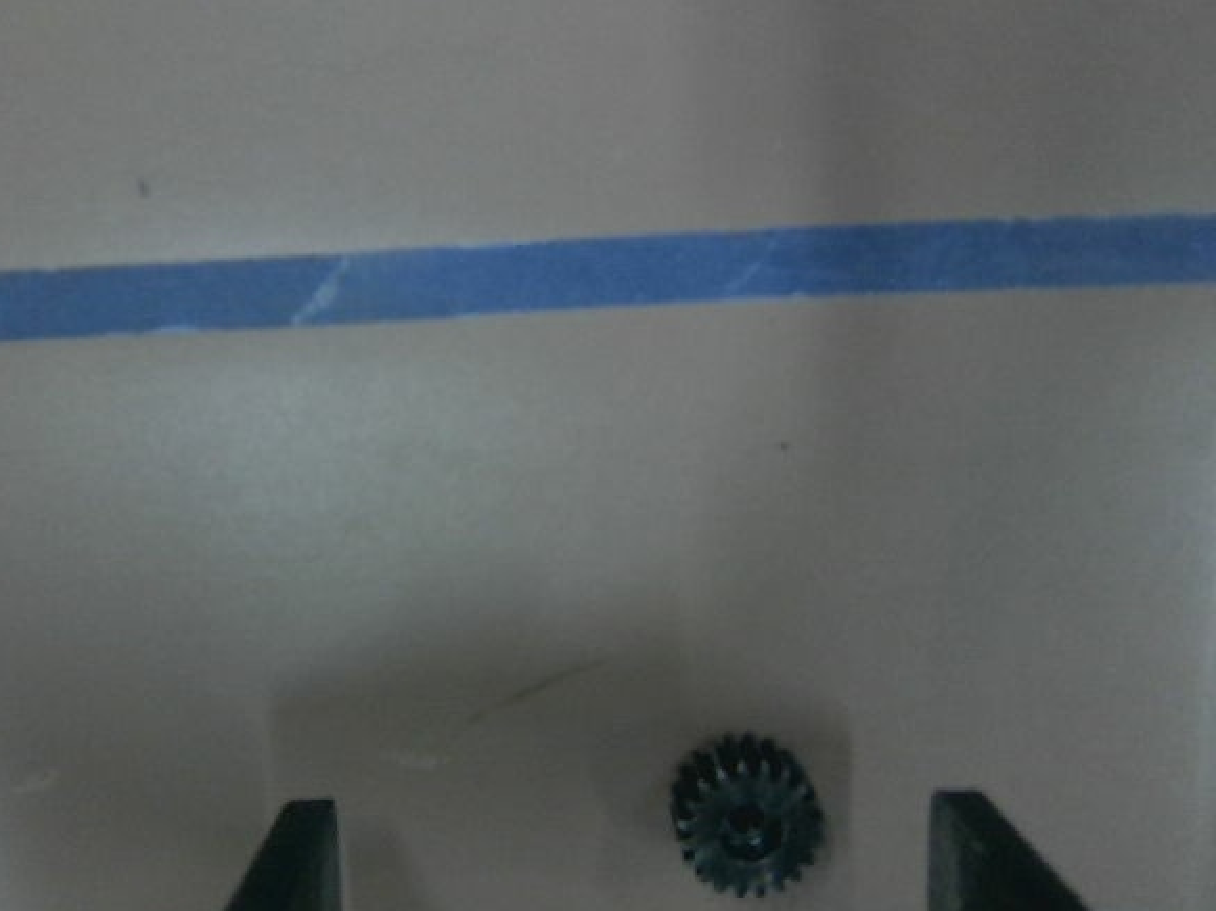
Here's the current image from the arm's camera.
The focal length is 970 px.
Give me the width of the bearing gear at column 744, row 813, please. Report lengths in mm.
22 millimetres
What's the distance from my viewpoint to the bearing gear at column 744, row 813, in mm?
147 millimetres
